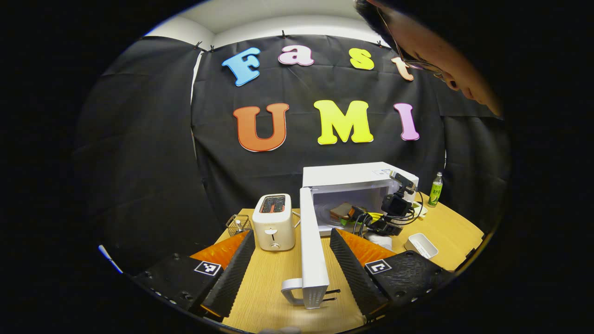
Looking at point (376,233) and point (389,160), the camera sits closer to point (376,233).
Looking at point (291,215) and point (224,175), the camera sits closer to point (291,215).
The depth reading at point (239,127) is 74.5 cm.
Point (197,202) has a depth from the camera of 69.6 cm.
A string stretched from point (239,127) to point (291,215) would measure 59.8 cm.
